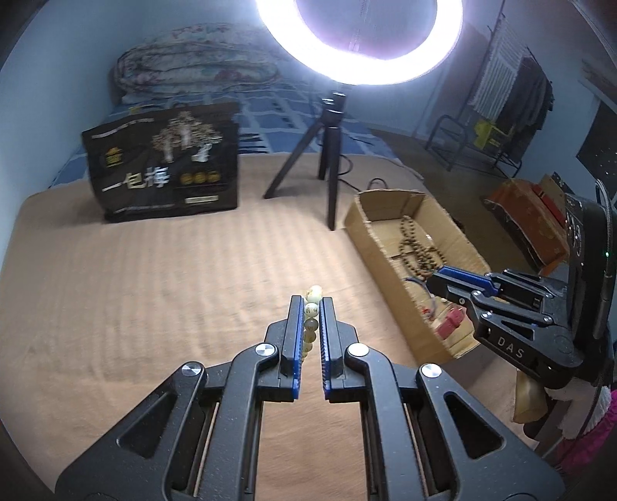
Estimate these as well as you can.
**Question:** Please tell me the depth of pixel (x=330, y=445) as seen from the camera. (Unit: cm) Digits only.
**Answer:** 16.9

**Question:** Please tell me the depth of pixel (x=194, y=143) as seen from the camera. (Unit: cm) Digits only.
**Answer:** 27.4

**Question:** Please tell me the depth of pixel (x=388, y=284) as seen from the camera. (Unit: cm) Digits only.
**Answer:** 28.2

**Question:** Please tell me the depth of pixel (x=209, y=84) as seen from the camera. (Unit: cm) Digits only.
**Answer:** 74.8

